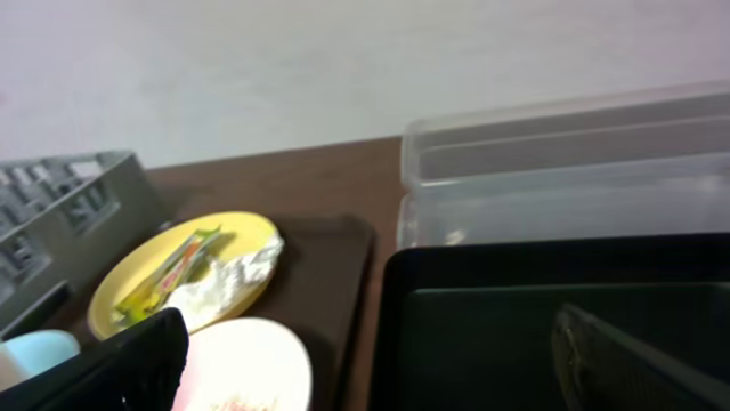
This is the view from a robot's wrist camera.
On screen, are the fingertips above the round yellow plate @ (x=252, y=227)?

No.

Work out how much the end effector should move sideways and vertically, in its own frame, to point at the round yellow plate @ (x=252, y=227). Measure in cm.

Left 12.5 cm, down 12.6 cm.

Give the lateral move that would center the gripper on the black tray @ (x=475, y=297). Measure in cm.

Right 9.2 cm.

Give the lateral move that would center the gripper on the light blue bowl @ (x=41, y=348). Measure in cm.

Left 24.4 cm.

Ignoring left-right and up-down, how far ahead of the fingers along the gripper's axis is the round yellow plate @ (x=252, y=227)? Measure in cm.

29.5 cm.

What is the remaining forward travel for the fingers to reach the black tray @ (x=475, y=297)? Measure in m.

0.174 m.

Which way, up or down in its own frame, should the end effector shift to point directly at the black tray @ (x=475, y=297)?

Down.

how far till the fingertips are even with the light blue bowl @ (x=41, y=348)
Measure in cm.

13.5 cm.

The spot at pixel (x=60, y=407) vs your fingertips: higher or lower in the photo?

Lower.

